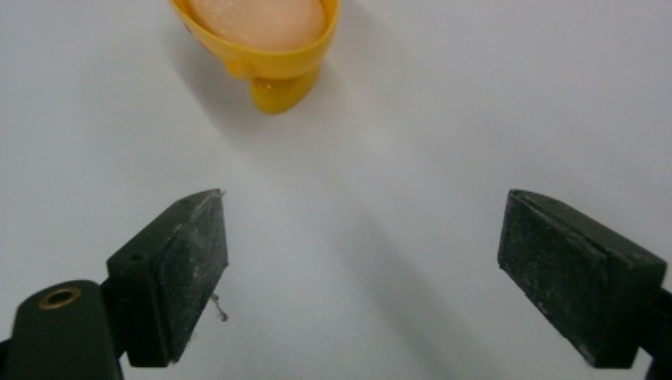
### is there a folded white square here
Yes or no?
no

### the depth at the spot at pixel (656, 241)? A rough figure will do.
about 15 centimeters

### Report the depth value at the spot at pixel (487, 201). A rough figure will do.
about 16 centimeters

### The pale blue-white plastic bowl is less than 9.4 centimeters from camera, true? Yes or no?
I don't see the pale blue-white plastic bowl anywhere in the frame.

### Give the pixel coordinates of the bowl.
(270, 48)

